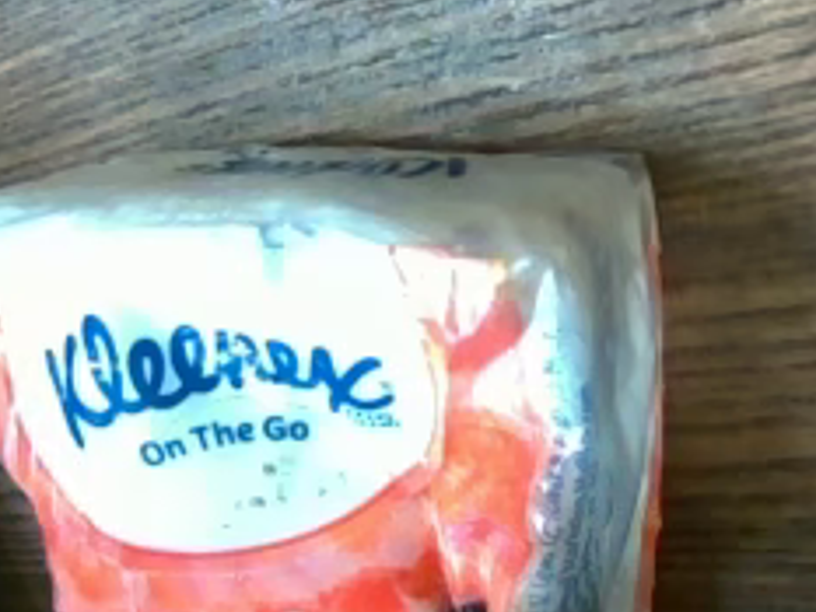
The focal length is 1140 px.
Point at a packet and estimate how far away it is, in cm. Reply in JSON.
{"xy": [306, 347], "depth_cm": 7.9}
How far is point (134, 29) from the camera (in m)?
0.11
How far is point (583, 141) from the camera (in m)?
0.09
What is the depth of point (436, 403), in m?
0.08
